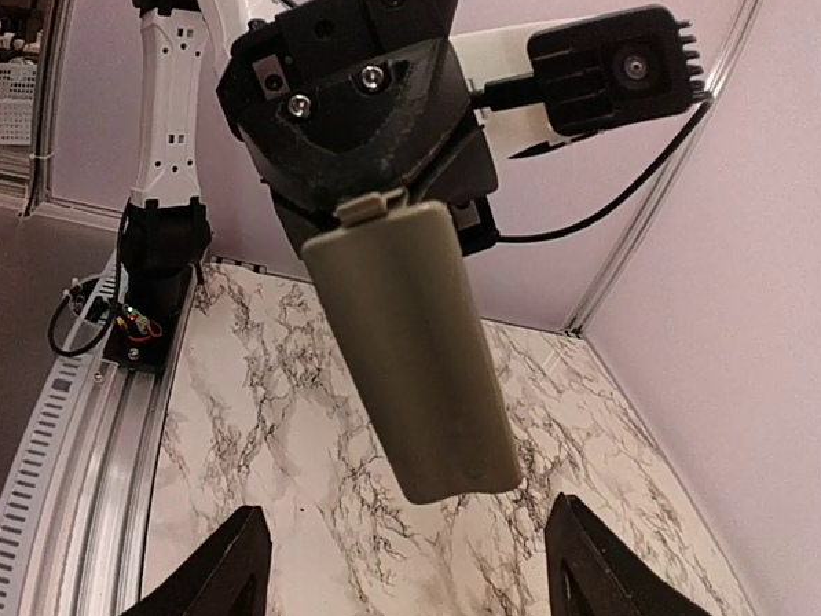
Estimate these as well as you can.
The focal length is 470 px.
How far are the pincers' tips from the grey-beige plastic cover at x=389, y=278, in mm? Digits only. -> 59
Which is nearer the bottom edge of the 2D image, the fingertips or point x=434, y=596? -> point x=434, y=596
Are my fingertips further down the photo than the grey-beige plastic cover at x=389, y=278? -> yes
